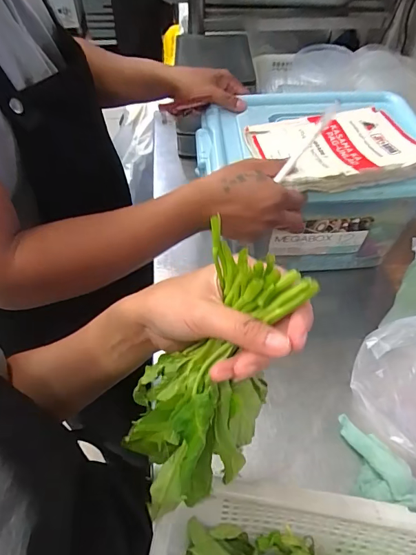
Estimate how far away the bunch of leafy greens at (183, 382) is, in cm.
26.5
